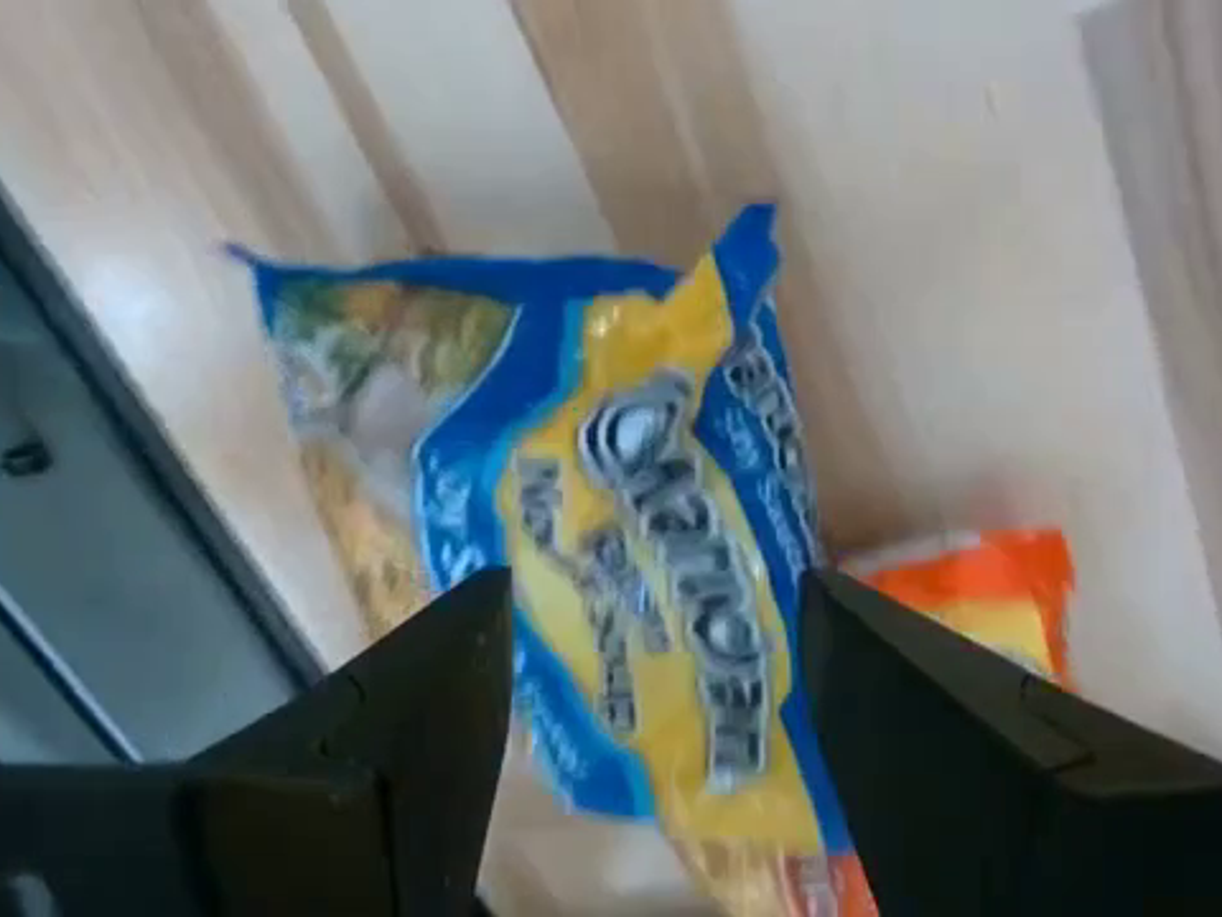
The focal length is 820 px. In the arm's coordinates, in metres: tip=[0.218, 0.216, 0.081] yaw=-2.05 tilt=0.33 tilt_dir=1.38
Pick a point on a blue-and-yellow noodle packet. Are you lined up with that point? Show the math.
Blue-and-yellow noodle packet: at (625, 587)
Where the gripper would land: (710, 499)
Error right in the image ≈ -0.014 m
Error up in the image ≈ -0.019 m
Image right, in the arm's axes = (cos(yaw), sin(yaw)) = (cos(-2.05), sin(-2.05)) = (-0.461, -0.887)
Image up, in the arm's axes = (-sin(yaw), cos(yaw)) = (0.887, -0.461)
Move = error right × image right + error up × image up = -0.014 × (-0.461, -0.887) + (-0.019) × (0.887, -0.461) = (-0.010, 0.021) m
New position = tip + move = (0.218, 0.216) + (-0.010, 0.021) = (0.208, 0.237) m
Distance to move = √((-0.010)² + 0.021²) = 0.023 m
Lined up (within 0.02 m)? 0.023 ≥ 0.02, so no
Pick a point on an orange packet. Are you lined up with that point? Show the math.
Orange packet: at (968, 599)
Where the gripper would land: (710, 499)
Error right in the image ≈ 0.048 m
Error up in the image ≈ -0.032 m
Image right, in the arm's axes = (cos(yaw), sin(yaw)) = (cos(-2.05), sin(-2.05)) = (-0.461, -0.887)
Image up, in the arm's axes = (-sin(yaw), cos(yaw)) = (0.887, -0.461)
Move = error right × image right + error up × image up = 0.048 × (-0.461, -0.887) + (-0.032) × (0.887, -0.461) = (-0.051, -0.028) m
New position = tip + move = (0.218, 0.216) + (-0.051, -0.028) = (0.167, 0.188) m
Distance to move = √((-0.051)² + (-0.028)²) = 0.058 m
Lined up (within 0.02 m)? 0.058 ≥ 0.02, so no
